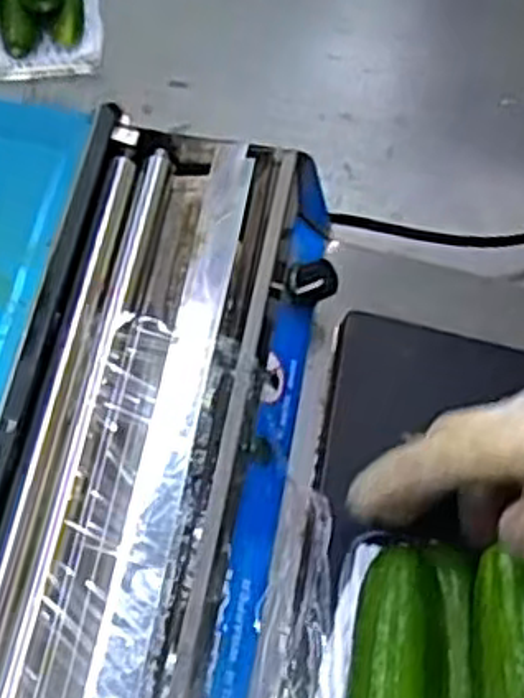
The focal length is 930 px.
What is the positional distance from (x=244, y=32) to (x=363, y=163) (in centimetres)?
15.2

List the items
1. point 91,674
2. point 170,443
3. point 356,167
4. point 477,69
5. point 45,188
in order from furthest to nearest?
point 477,69
point 356,167
point 45,188
point 170,443
point 91,674

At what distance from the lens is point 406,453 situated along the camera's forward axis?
0.360 meters

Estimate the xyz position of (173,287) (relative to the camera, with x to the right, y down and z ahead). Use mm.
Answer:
(-41, -28, 429)

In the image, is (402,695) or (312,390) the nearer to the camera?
(402,695)

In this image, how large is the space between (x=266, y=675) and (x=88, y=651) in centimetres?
7.3

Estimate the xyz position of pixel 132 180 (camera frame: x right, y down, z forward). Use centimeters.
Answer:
(-6.2, -7.9, 44.5)

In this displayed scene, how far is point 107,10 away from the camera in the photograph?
2.326ft

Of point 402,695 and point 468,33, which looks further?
point 468,33

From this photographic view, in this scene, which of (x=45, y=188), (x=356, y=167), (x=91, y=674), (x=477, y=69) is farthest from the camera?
(x=477, y=69)

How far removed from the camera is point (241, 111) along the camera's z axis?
0.702 metres

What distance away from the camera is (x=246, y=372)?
0.378 meters

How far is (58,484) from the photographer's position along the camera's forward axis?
0.355 metres

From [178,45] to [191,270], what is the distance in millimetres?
365

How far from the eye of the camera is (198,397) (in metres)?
0.370

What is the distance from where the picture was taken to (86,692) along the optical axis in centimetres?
31.2

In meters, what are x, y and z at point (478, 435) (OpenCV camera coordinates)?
(0.080, 0.033, 0.358)

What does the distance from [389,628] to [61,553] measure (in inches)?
4.90

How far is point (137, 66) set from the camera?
0.698 m

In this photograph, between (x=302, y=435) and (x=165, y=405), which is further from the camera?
(x=302, y=435)

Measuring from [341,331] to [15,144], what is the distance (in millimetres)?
180

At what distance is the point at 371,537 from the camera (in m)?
0.393

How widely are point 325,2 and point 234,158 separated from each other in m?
0.376
